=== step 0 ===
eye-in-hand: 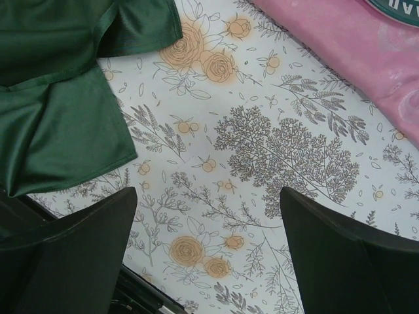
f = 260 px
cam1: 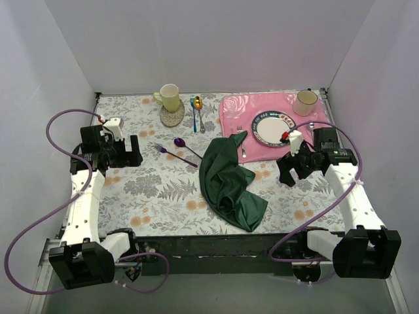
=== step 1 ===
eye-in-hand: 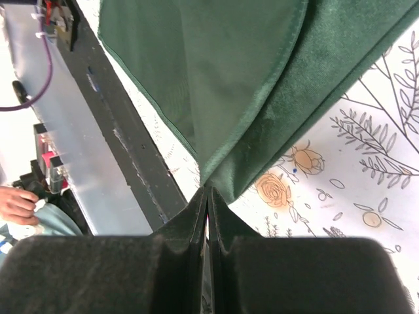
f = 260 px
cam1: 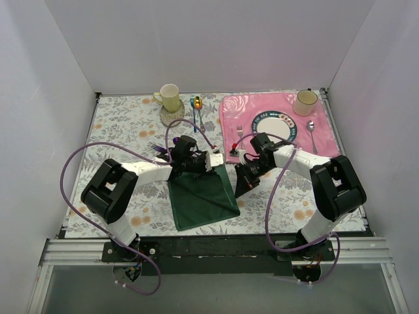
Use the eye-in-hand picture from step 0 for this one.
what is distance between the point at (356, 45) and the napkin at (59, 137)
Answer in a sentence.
The estimated distance from the napkin at (59, 137) to the point at (356, 45) is 300 mm.
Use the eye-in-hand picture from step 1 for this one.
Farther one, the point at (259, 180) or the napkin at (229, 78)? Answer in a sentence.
Of the point at (259, 180) and the napkin at (229, 78), the one with the larger depth is the point at (259, 180).
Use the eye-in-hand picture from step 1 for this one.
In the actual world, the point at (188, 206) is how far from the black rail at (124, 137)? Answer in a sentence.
The actual distance between the point at (188, 206) and the black rail at (124, 137) is close to 259 mm.
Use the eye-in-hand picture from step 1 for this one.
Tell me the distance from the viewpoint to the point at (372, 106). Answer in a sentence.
The range from the camera to the point at (372, 106) is 122 mm.
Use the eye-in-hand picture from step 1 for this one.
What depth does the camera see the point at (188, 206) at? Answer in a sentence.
Looking through the camera, the point at (188, 206) is about 111 mm away.
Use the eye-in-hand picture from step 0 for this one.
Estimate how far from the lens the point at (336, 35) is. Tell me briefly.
The point at (336, 35) is at a depth of 219 mm.
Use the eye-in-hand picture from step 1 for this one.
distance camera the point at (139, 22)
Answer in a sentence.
The distance between the camera and the point at (139, 22) comes out to 228 mm.
